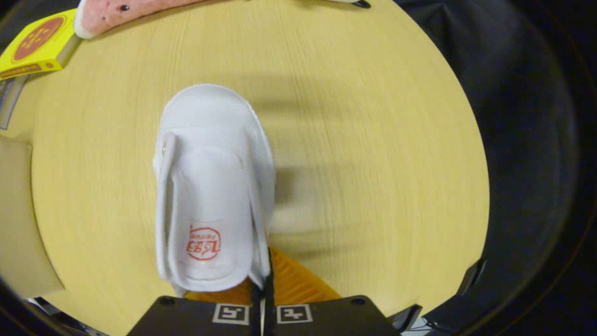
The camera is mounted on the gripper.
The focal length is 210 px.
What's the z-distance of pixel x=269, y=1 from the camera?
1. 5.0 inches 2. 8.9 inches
2.
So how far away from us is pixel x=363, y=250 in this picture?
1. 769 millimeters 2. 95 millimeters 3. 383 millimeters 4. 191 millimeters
4.
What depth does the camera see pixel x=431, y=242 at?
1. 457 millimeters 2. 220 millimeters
2.
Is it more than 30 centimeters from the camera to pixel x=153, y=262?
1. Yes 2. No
2.
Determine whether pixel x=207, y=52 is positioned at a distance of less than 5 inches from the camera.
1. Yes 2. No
2.
